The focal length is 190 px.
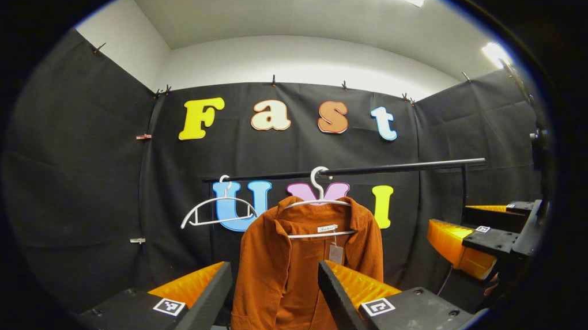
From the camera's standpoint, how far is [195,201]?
2.971 ft

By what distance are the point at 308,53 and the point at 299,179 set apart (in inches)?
53.11

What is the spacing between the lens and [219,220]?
2.957ft

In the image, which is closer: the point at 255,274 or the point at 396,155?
the point at 255,274

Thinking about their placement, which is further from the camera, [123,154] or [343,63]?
[343,63]

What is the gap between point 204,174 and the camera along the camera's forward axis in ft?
3.106

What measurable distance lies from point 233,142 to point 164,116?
56.3cm

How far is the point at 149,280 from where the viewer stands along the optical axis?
66.0cm

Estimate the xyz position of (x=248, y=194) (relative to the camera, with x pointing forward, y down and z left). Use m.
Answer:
(0.955, 0.178, 0.245)

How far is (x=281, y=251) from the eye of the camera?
425 millimetres

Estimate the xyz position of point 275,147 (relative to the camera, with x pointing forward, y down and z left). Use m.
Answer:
(1.054, -0.118, 0.103)

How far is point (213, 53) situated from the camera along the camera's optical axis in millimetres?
1278

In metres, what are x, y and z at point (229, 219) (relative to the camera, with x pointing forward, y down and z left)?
(0.897, 0.328, 0.339)

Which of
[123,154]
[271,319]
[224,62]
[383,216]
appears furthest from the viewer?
[224,62]

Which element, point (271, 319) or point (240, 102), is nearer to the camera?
point (271, 319)

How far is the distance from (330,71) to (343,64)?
204 millimetres

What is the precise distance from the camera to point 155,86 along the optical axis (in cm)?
110.8

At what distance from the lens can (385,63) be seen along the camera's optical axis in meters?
1.487

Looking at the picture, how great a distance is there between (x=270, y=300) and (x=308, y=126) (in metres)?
1.014

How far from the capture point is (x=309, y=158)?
1053 mm

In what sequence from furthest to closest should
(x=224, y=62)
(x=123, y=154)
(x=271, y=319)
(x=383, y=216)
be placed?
(x=224, y=62) → (x=383, y=216) → (x=123, y=154) → (x=271, y=319)

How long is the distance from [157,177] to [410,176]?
1.628m

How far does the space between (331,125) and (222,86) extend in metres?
0.796
